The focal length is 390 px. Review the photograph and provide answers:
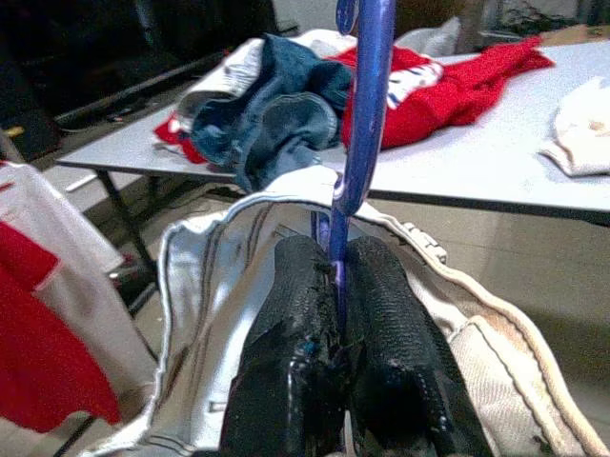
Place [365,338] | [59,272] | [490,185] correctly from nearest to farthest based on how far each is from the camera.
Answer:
[365,338], [490,185], [59,272]

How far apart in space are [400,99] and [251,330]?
1.863ft

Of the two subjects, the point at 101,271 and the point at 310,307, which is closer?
the point at 310,307

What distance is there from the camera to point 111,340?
935 millimetres

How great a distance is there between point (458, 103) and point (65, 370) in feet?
3.08

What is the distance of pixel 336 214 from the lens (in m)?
0.09

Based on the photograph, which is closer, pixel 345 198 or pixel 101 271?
pixel 345 198

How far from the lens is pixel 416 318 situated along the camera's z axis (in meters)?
0.07

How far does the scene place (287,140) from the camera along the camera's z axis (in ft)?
1.98

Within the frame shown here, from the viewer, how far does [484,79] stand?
66.8 cm

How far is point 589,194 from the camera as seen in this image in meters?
0.40

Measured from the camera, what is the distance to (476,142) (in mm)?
549

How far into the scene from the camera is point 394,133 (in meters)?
0.57

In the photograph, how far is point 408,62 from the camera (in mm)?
717

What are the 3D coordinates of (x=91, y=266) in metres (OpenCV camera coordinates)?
(-0.458, 0.084, 0.829)

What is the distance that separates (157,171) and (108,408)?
0.59m

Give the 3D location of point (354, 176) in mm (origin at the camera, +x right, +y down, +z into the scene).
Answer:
(9, -9, 72)

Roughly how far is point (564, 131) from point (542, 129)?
0.189ft

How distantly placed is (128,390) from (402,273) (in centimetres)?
114.6

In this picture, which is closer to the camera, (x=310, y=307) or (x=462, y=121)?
(x=310, y=307)

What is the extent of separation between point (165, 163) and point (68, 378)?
0.53 m

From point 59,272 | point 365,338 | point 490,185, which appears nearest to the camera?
point 365,338

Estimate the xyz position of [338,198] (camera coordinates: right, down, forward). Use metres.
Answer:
(0.007, -0.006, 0.081)
